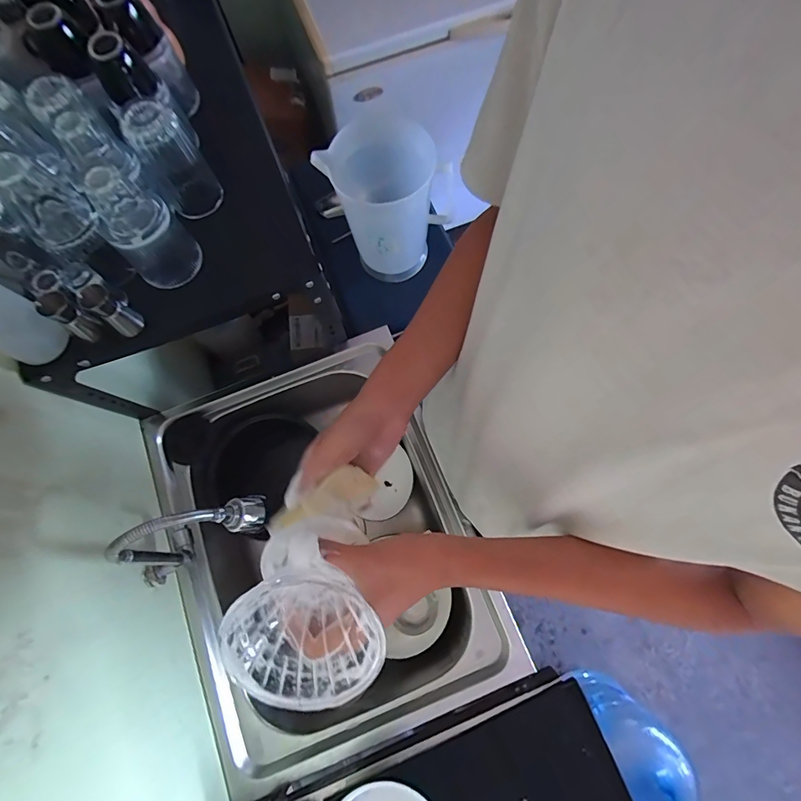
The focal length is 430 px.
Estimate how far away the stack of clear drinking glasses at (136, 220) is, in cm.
51.5
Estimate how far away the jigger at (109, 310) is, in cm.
52.5
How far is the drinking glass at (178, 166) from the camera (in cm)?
55.9
